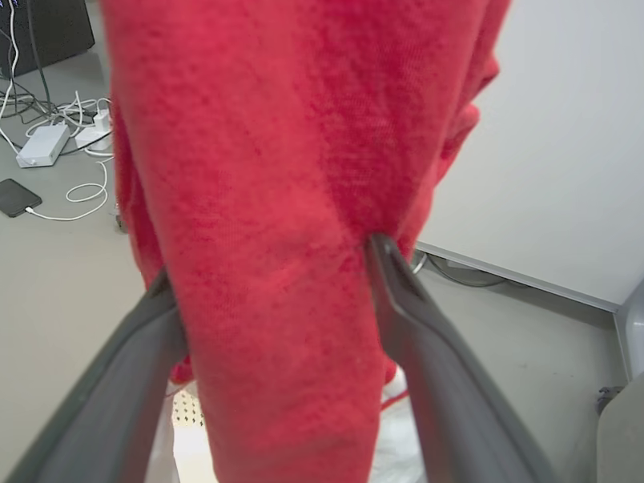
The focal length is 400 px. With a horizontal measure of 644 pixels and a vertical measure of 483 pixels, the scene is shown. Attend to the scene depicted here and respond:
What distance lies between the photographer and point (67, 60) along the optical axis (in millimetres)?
1761

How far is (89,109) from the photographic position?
1228mm

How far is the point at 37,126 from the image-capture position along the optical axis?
118.7 centimetres

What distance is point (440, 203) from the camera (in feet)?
2.274

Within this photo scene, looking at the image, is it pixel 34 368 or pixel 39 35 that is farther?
pixel 39 35

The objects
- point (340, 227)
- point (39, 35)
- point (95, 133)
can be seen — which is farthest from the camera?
point (39, 35)

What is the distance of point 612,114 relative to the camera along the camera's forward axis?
51.6 cm

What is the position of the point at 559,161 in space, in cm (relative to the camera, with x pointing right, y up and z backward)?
(33.8, 11.5, -57.6)

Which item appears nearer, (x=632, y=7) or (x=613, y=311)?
(x=632, y=7)

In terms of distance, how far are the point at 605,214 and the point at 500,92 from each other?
242 millimetres

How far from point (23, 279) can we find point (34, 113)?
86.8cm

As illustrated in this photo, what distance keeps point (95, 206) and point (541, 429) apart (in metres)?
0.985

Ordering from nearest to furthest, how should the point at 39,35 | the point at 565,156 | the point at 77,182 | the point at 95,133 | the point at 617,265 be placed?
1. the point at 565,156
2. the point at 617,265
3. the point at 77,182
4. the point at 95,133
5. the point at 39,35

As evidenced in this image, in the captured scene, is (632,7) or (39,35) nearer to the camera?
(632,7)

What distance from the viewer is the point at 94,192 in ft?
3.098

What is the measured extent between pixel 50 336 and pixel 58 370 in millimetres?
78

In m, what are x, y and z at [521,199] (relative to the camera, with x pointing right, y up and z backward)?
(0.312, 0.066, -0.634)

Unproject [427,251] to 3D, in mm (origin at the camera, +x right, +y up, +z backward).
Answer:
(198, -17, -768)

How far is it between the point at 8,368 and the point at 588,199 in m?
0.930

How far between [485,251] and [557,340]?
0.198 m

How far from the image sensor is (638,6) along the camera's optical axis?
43.8 cm

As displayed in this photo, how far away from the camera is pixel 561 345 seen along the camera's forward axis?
27.85 inches

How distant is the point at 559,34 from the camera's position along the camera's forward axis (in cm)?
48.5
